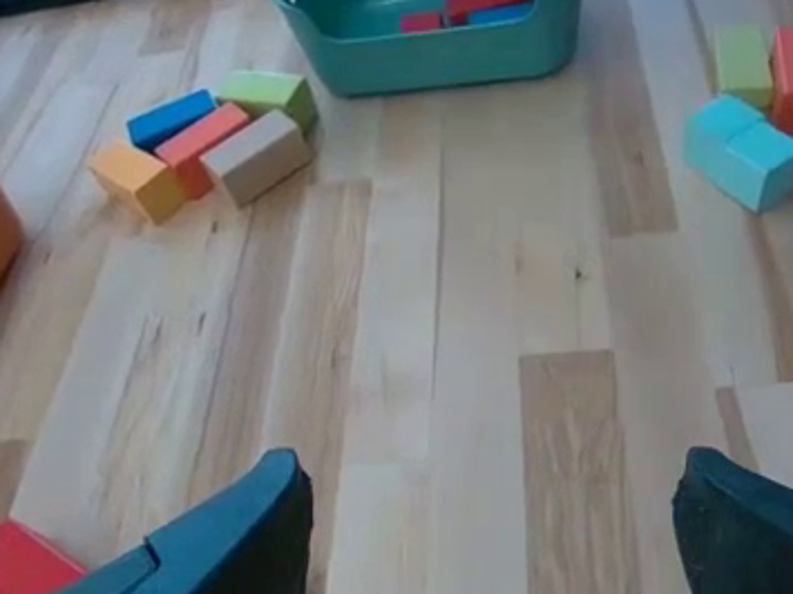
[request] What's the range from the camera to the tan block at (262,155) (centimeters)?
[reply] Its depth is about 46.0 centimeters.
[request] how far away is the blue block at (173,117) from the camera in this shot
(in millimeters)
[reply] Roughly 493 millimeters.
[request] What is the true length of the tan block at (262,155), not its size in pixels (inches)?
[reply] Estimated 2.5 inches.
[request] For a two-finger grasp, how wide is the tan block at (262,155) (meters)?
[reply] Around 0.039 meters, I'd say.
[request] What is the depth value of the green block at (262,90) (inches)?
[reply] The camera is 19.4 inches from the green block at (262,90).
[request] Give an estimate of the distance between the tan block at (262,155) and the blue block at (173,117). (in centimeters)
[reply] Somewhere around 8.4 centimeters.
